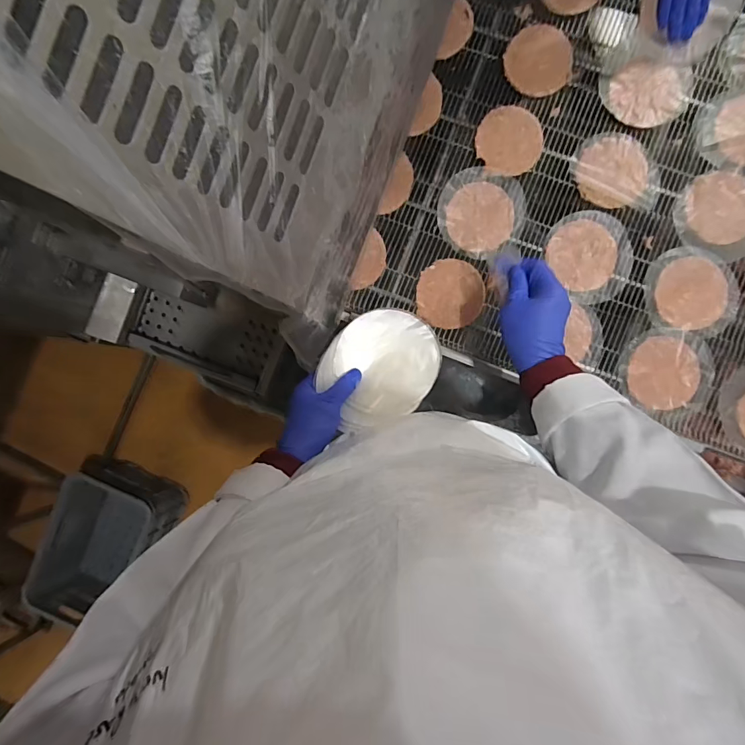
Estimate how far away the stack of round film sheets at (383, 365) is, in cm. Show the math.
Endpoints: (315, 371), (439, 371)
Real size ≈ 14.8 cm
Size in the image = 439 − 315 = 124 px
Focal length ≈ 420 px
Depth = focal length × real size / size in the image = 420 × 14.8 / 124 = 50.1 cm
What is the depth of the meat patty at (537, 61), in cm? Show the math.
Endpoints: (537, 23), (537, 98)
Real size ≈ 10.1 cm
Size in the image = 98 − 23 = 75 px
Depth = focal length × real size / size in the image = 420 × 10.1 / 75 = 56.6 cm
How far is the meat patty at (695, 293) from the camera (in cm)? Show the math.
Endpoints: (691, 255), (691, 331)
Real size ≈ 10.0 cm
Size in the image = 331 − 255 = 76 px
Depth = focal length × real size / size in the image = 420 × 10.0 / 76 = 55.3 cm
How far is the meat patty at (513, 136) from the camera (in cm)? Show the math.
Endpoints: (510, 105), (510, 176)
Real size ≈ 9.7 cm
Size in the image = 176 − 105 = 71 px
Depth = focal length × real size / size in the image = 420 × 9.7 / 71 = 57.4 cm
